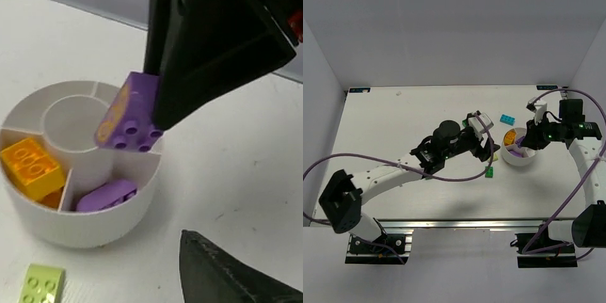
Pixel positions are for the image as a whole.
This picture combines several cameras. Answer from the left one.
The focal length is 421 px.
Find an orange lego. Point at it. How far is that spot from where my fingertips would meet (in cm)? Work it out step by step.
Where the fingertips would meet: pixel (77, 238), depth ≈ 14.9 cm
Orange lego: pixel (32, 167), depth ≈ 34.7 cm
Forward = object depth - fingertip depth = 34.7 - 14.9 = 19.8 cm
Right of the fingertips ≈ -4.4 cm
Down from the fingertips ≈ -3.6 cm
Total distance = √(forward² + right² + down²) = √(19.8² + (-4.4)² + (-3.6)²) = 20.6 cm
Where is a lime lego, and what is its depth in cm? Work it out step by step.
Position in the image: (42, 287)
Opposite edges: (22, 286), (62, 294)
Apparent size = √((62 - 22)² + (294 - 286)²) = 41 px
Real size ≈ 3.7 cm
Distance = focal length · real size / apparent size = 421 · 3.7 / 41 = 38.0 cm
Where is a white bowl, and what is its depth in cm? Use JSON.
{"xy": [80, 232], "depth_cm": 36.0}
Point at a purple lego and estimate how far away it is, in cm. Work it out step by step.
Position in the image: (106, 195)
Opposite edges: (76, 208), (135, 184)
Apparent size = √((135 - 76)² + (208 - 184)²) = 64 px
Real size ≈ 5.9 cm
Distance = focal length · real size / apparent size = 421 · 5.9 / 64 = 38.8 cm
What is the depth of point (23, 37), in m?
0.583
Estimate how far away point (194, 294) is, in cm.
12.5
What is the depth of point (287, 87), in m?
0.532
